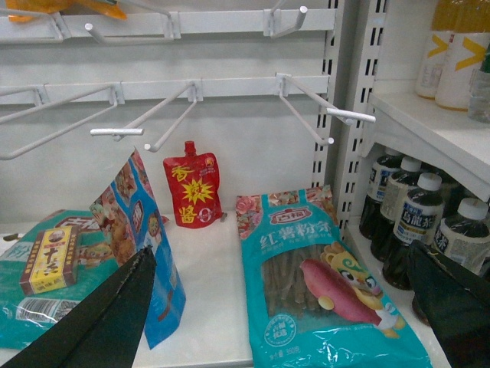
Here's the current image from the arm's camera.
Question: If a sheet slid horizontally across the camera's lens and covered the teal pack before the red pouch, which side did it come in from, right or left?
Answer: Left.

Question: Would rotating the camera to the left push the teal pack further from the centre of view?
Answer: No.

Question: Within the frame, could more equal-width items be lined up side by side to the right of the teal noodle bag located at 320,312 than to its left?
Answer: No.

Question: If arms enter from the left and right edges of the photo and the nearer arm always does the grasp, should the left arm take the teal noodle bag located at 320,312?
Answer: No.

